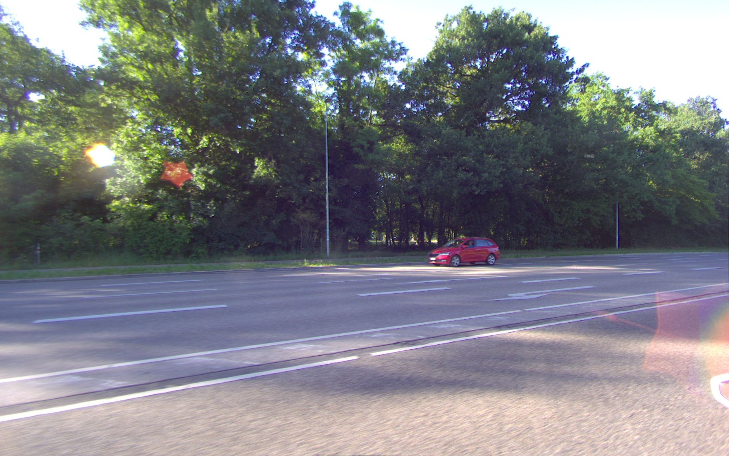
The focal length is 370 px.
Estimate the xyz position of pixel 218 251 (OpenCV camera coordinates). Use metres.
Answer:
(-8.91, 1.18, 22.36)

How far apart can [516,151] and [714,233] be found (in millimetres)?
41764

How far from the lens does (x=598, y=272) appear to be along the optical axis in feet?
46.8

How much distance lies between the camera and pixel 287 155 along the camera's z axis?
2319 centimetres

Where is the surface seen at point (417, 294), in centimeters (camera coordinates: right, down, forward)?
(120, 148, 901)

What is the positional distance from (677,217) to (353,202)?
45315 mm

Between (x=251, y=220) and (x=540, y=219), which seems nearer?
(x=251, y=220)

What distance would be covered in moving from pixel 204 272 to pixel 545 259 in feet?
62.7

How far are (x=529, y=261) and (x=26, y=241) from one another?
26362 millimetres

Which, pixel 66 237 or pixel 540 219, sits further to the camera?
pixel 540 219

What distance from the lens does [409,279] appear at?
12.1 m

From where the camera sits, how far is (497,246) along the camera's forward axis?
2057 cm

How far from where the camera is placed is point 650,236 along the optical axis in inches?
1660

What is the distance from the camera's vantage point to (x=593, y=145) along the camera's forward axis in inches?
904

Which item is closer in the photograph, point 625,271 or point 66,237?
point 625,271

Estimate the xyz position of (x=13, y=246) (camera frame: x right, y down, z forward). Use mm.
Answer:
(-17104, 730, 18083)

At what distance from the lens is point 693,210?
40.4m

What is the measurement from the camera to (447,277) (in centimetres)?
1245

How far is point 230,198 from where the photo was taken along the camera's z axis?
72.6 ft

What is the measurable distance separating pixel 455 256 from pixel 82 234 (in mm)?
19911

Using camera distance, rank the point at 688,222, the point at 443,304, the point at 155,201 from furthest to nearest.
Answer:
the point at 688,222
the point at 155,201
the point at 443,304

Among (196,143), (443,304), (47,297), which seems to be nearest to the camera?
(443,304)

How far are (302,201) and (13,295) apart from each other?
63.1ft
